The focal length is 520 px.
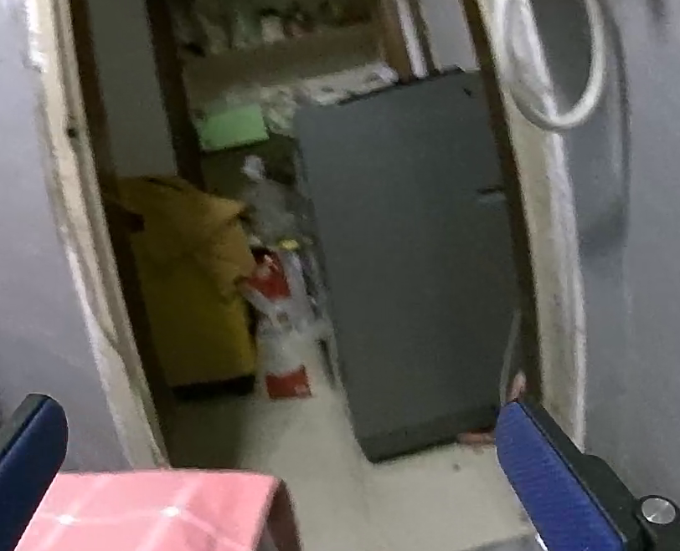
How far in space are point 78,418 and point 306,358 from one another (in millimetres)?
994

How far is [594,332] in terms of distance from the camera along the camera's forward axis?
2.510 feet

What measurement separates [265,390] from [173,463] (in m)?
0.888

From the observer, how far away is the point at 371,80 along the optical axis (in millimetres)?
1916

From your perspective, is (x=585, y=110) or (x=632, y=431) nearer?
(x=585, y=110)

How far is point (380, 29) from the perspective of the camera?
6.003ft

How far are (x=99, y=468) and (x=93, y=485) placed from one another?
467 mm

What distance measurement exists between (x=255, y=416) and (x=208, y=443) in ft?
0.621

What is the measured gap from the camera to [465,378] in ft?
3.849

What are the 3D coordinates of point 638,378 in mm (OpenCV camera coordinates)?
(498, 172, 739)

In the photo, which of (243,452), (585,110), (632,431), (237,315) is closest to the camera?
(585,110)

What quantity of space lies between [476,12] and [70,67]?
666 millimetres

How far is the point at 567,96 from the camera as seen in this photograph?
26.98 inches

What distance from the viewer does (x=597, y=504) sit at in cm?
7.3

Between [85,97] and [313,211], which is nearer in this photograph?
[85,97]

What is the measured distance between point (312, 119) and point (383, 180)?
197 mm

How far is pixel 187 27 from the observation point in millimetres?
1821

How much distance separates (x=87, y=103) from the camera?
750 mm

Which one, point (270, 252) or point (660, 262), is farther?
point (270, 252)

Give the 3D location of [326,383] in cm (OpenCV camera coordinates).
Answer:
(-4.3, 36.7, 173.0)

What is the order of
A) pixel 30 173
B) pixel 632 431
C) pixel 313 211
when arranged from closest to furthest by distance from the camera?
pixel 30 173
pixel 632 431
pixel 313 211

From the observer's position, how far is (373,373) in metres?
1.150

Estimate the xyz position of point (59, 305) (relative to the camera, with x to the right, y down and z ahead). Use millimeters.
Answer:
(-439, 52, 728)
